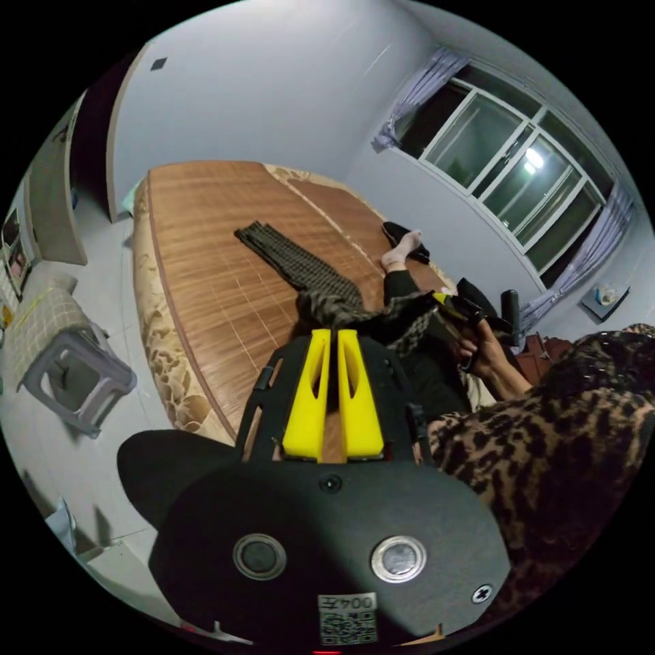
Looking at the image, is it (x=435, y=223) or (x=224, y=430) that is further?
(x=435, y=223)

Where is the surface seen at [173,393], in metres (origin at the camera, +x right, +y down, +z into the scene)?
(-0.357, 0.135, 0.336)

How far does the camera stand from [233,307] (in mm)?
499

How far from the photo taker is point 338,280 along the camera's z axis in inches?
29.44

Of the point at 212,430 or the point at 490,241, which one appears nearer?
the point at 212,430

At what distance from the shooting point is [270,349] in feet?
1.610

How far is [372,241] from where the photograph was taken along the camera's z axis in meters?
1.189

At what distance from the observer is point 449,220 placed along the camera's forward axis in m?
1.953

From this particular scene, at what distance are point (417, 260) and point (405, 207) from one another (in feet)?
4.766

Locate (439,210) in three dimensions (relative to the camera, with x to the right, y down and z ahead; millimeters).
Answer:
(1424, -1612, 1982)

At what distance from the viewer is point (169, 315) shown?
1.287 feet

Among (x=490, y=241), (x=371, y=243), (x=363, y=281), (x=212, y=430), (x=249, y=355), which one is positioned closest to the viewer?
(x=212, y=430)

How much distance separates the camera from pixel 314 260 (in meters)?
0.750

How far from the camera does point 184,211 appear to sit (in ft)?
1.913

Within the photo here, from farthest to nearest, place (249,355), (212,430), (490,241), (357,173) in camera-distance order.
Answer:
(357,173) > (490,241) > (249,355) > (212,430)

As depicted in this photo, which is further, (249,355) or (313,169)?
(313,169)

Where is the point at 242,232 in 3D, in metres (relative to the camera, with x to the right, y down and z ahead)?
(-0.349, -0.396, 0.648)

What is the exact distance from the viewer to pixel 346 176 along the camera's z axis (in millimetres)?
2510

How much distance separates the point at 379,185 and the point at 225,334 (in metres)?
3.026

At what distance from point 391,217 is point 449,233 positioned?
0.827m

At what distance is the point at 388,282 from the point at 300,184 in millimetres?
1134

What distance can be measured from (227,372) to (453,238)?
2752 mm

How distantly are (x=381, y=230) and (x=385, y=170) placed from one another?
5.817ft
